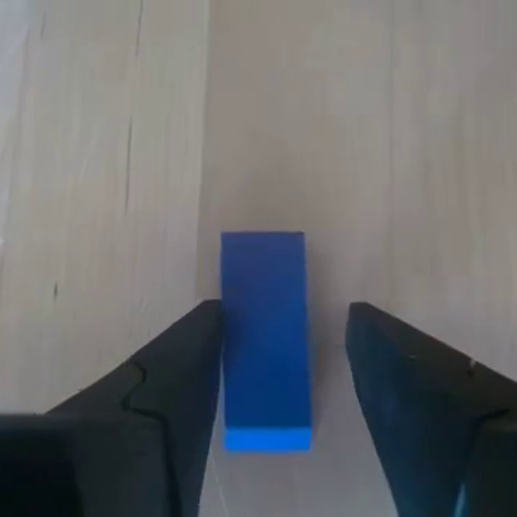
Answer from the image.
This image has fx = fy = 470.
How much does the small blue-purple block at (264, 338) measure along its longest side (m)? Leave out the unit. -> 0.046
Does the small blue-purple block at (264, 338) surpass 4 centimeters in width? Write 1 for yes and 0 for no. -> 0
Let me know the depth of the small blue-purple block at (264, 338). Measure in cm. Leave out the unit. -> 9.8
